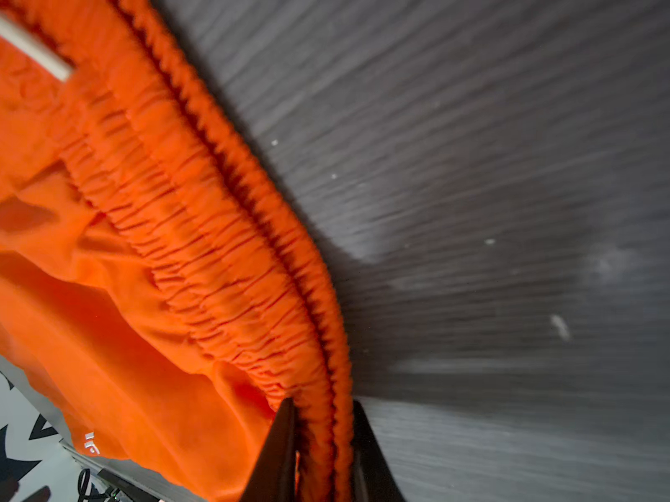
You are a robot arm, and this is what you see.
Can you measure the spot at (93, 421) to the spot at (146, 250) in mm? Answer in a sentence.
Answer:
Measured in 3D, the distance from the spot at (93, 421) to the spot at (146, 250) is 218 millimetres.
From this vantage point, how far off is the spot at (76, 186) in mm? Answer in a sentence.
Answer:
The camera is separated from the spot at (76, 186) by 84 millimetres.
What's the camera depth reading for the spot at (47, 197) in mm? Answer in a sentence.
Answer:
In camera coordinates, the spot at (47, 197) has a depth of 91 millimetres.
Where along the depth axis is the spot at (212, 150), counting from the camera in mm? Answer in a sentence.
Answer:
In camera coordinates, the spot at (212, 150) has a depth of 73 millimetres.
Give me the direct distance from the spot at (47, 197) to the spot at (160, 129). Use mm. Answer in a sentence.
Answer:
The straight-line distance between the spot at (47, 197) and the spot at (160, 129) is 56 millimetres.
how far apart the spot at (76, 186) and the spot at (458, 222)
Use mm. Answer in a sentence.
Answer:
In the real scene, the spot at (76, 186) and the spot at (458, 222) are separated by 108 millimetres, point to point.
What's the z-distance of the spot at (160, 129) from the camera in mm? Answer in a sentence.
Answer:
Looking through the camera, the spot at (160, 129) is about 69 millimetres away.
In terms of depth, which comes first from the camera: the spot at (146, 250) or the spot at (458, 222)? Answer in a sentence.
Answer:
Out of the spot at (146, 250) and the spot at (458, 222), closest to the camera is the spot at (458, 222).
